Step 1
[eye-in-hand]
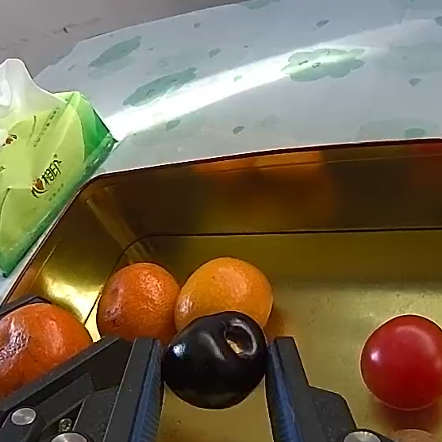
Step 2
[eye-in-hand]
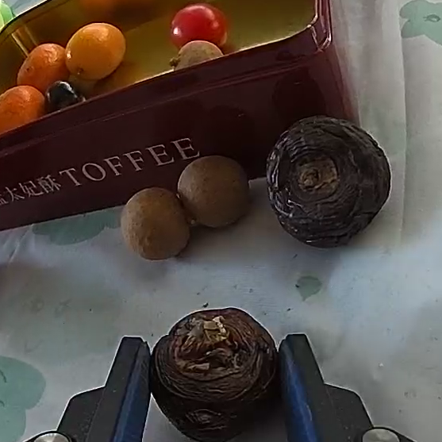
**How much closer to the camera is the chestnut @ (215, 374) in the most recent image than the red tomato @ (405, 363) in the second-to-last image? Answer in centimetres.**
3.0

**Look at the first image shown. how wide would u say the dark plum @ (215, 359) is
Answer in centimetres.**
2.6

